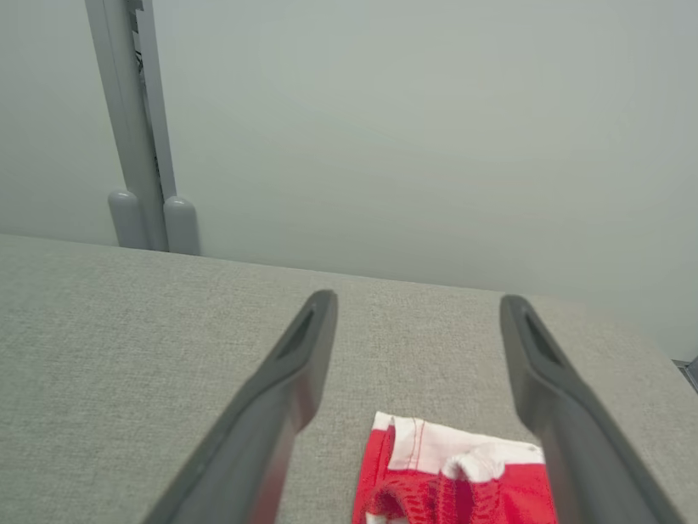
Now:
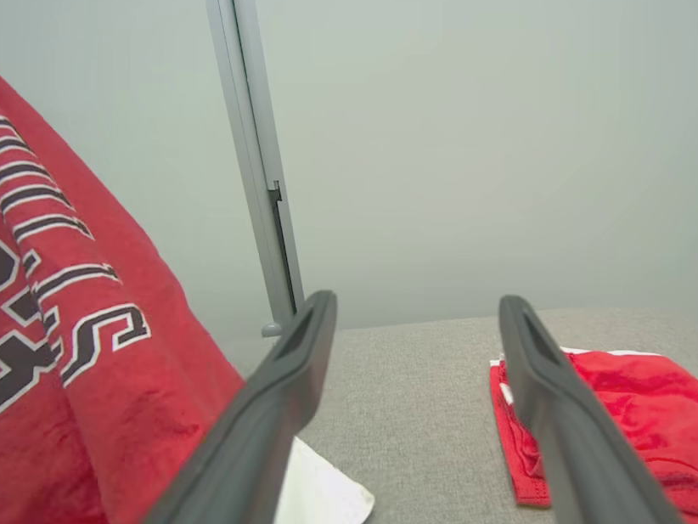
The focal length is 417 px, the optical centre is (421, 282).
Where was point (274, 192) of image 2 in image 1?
[133, 0]
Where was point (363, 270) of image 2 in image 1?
[262, 154]
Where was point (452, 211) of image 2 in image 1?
[403, 105]
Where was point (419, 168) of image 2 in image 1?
[370, 24]
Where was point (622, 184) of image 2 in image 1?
[635, 135]
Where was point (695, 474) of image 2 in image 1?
out of view
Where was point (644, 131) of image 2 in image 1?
[693, 71]
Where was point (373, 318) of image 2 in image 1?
[269, 219]
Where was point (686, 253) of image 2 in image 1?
[667, 238]
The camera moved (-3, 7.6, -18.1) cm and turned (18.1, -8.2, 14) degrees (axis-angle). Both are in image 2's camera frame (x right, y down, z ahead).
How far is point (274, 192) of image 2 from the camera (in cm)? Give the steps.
In image 1: (133, 0)
Lens distortion: too large to triangulate
Depth ≈ 69.8 cm
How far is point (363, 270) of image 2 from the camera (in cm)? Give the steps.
In image 1: (262, 154)
Lens distortion: small
With the camera's turn undone = (262, 154) rotated by (-18.1, 8.2, -14) degrees = (322, 323)
Disparity in y = 323 - 270 = 53 px
Pixels from centre = 323 - 282 = 41 px
Depth = (focal length · move down - pixels from centre · move ahead) / disparity = (417 · 7.6 - 41 · (-18.1)) / 53 = (3169.2 - (-742.1)) / 53 = 3911.3 / 53 = 73.8 cm
